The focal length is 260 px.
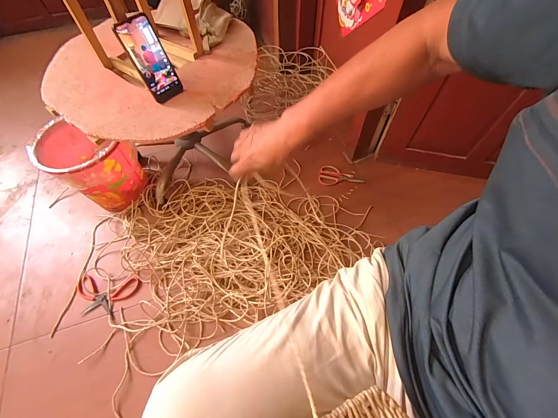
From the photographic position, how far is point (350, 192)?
3.152 ft

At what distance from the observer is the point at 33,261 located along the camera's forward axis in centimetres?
83.9

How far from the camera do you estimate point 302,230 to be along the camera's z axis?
2.843 ft

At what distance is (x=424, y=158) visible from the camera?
967 millimetres

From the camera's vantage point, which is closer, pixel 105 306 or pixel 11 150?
pixel 105 306

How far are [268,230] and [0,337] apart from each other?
2.646ft

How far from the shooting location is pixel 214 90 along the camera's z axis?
65.4 cm

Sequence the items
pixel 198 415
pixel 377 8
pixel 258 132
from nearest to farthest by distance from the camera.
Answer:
pixel 198 415 → pixel 258 132 → pixel 377 8

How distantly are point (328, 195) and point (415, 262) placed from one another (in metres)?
0.62

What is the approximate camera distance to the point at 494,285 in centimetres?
23.2

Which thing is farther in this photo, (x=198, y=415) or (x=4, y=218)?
(x=4, y=218)

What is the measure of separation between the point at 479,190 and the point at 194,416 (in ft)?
3.56

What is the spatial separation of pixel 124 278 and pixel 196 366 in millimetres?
639

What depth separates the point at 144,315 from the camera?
29.92 inches

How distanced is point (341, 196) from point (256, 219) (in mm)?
320

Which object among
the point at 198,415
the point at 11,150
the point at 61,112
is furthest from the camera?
the point at 11,150

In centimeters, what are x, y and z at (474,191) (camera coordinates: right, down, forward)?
(69.9, -6.4, 94.5)

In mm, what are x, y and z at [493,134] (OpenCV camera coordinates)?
(699, -243, 859)

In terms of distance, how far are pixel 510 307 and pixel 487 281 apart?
0.083 ft

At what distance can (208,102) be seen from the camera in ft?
2.08

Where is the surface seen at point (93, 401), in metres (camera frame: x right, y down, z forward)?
(-0.469, 0.487, 0.667)

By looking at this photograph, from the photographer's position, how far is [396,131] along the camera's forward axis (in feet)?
2.98

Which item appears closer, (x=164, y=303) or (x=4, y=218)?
(x=164, y=303)
